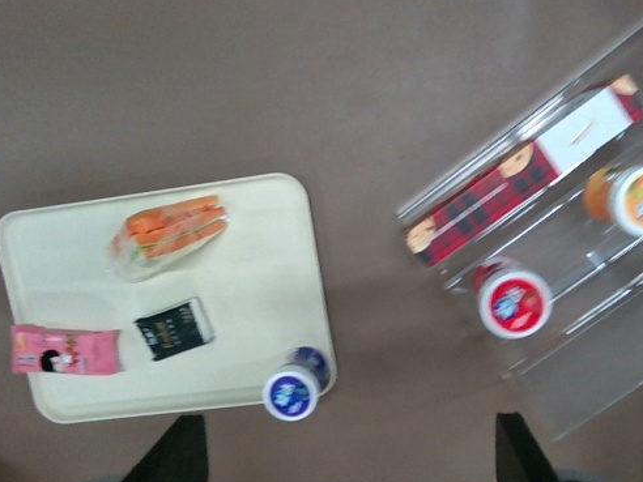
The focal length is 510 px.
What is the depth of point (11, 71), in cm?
56.7
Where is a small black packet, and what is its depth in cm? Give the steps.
Position in the image: (177, 329)
Endpoints: (146, 341), (206, 318)
Size in pixels = sqrt((206 - 146)^2 + (341 - 318)^2) = 64 px
Physical size: about 7.3 cm
Distance = focal length * physical size / size in pixels = 510 * 7.3 / 64 = 58.2 cm
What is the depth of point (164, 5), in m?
0.547
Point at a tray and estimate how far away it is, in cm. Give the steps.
Position in the image: (255, 277)
Endpoints: (26, 323), (321, 280)
Size in pixels = sqrt((321 - 26)^2 + (323 - 280)^2) = 298 px
Physical size: about 36.7 cm
Distance = focal length * physical size / size in pixels = 510 * 36.7 / 298 = 62.8 cm
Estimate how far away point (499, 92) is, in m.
0.540
